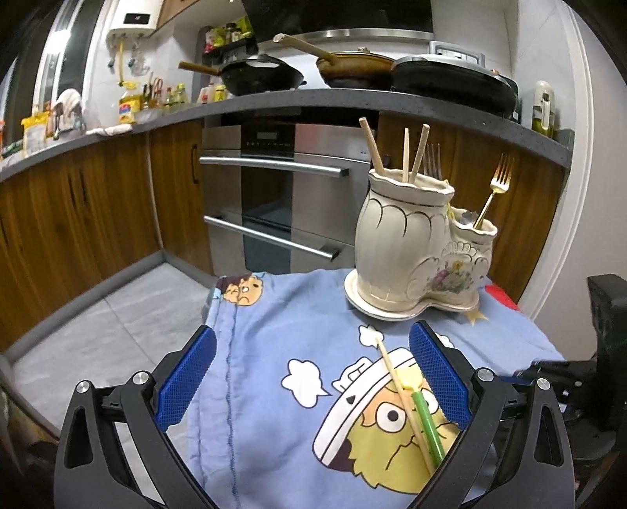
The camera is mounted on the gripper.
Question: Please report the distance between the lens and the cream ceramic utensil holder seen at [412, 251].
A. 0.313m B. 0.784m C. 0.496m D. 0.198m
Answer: D

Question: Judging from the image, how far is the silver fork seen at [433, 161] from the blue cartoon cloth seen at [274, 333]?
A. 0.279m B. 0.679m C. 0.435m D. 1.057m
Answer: C

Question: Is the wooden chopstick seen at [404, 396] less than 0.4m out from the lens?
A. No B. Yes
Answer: B

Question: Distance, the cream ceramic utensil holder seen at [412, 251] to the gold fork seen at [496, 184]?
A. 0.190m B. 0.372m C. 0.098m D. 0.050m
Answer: A

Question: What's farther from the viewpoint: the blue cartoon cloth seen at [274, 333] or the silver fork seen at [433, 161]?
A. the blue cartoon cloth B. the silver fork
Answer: B

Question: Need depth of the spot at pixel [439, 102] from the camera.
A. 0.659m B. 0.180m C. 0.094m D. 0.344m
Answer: D

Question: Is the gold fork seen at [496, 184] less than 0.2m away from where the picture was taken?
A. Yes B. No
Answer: B

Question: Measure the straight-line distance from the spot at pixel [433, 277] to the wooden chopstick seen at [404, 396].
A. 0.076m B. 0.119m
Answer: B

